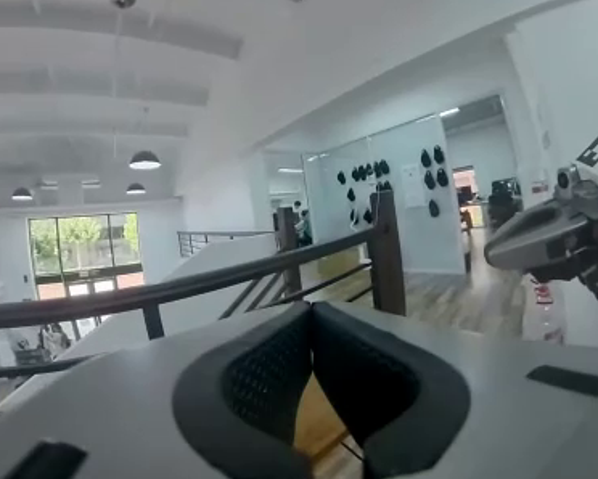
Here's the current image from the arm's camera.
For this image, is the point at (246, 97) less than 4 ft away from the camera?
[A] No
[B] Yes
[A]
How far off is the point at (338, 221) from whoever took this picture?
[A] 59 ft
[B] 30 ft
[C] 15 ft
[C]
checking depth order, the point at (352, 95) or the point at (159, 85) nearer the camera?
[A] the point at (159, 85)
[B] the point at (352, 95)
[B]
How far is the point at (135, 294) from me, looking through this camera?
[A] 1 ft
[B] 2 ft
[C] 3 ft
[C]
Please identify which of the point at (368, 69) and the point at (198, 26) is nearest the camera.
[A] the point at (198, 26)
[B] the point at (368, 69)
[B]
